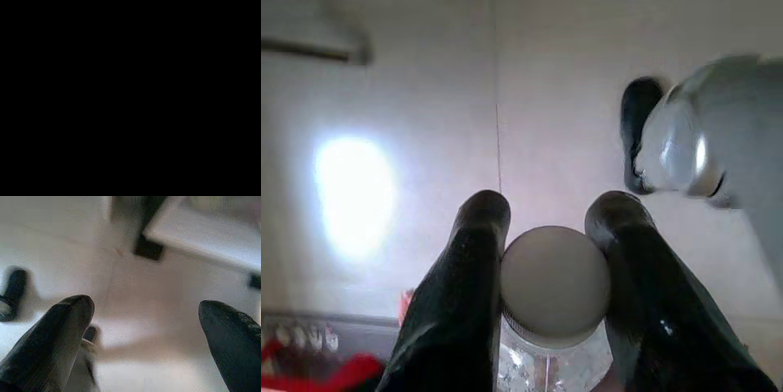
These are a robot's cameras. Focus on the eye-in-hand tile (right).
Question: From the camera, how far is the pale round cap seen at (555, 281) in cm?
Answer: 7.6 centimetres

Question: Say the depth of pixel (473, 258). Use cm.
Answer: 6.8 centimetres

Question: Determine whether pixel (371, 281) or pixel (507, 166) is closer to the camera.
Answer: pixel (507, 166)

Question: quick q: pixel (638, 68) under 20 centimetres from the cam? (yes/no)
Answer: no

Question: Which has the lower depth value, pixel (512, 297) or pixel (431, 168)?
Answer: pixel (512, 297)

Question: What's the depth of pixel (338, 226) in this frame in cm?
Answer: 79.4 centimetres

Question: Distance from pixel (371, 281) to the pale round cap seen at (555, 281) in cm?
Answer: 84.8 centimetres

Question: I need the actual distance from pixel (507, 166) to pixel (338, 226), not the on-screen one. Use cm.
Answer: 45.1 centimetres

